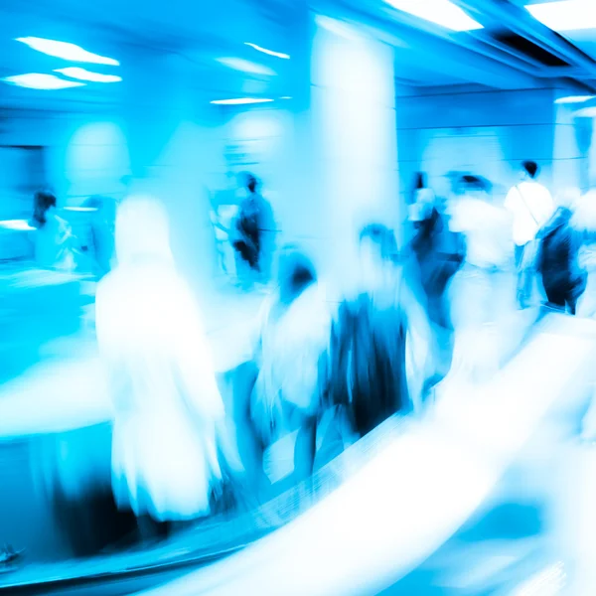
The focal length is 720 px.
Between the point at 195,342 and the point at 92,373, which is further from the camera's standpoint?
the point at 92,373

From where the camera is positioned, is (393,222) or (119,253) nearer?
(119,253)

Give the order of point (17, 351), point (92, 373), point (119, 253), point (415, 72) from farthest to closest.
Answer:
point (415, 72)
point (17, 351)
point (92, 373)
point (119, 253)

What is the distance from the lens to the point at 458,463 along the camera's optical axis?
161 inches

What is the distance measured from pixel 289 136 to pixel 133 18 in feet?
3.31

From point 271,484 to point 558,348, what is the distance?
11.2 feet

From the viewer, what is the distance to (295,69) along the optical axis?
4.02 metres

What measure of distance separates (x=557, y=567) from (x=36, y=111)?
115 inches

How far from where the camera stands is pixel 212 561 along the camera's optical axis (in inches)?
121

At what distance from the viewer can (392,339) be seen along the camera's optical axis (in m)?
4.39

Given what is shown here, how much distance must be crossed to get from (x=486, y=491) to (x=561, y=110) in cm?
602

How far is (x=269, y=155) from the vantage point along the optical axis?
4.09m

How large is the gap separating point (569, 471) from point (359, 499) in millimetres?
1133

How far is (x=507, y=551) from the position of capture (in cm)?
310

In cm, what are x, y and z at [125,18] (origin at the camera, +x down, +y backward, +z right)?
(-144, -372, -89)

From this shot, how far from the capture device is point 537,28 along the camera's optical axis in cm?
599

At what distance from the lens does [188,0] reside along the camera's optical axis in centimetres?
372

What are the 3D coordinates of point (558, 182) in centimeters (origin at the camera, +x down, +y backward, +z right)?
(-129, -805, 290)

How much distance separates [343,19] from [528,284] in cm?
341

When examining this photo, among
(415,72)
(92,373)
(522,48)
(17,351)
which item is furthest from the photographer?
(522,48)

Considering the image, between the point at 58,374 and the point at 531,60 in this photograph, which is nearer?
the point at 58,374

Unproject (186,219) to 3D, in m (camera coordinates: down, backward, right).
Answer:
(-0.48, -4.37, -0.68)

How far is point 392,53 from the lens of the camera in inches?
186
